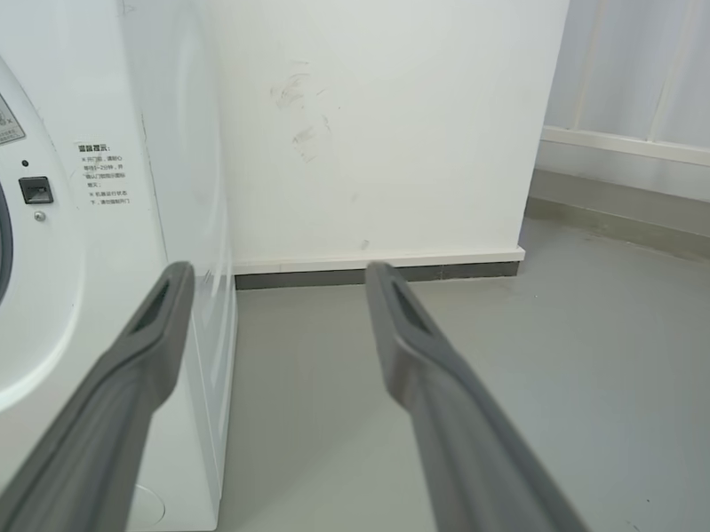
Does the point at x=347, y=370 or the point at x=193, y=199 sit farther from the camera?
point at x=347, y=370
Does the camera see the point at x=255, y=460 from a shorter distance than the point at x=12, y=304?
No.
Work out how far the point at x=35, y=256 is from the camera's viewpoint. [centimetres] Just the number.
34.2
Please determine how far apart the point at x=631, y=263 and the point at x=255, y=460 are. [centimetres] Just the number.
107.0
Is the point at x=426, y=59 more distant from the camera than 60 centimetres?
Yes.
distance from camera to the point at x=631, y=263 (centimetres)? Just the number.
124.8
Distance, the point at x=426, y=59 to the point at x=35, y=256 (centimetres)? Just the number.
80.0
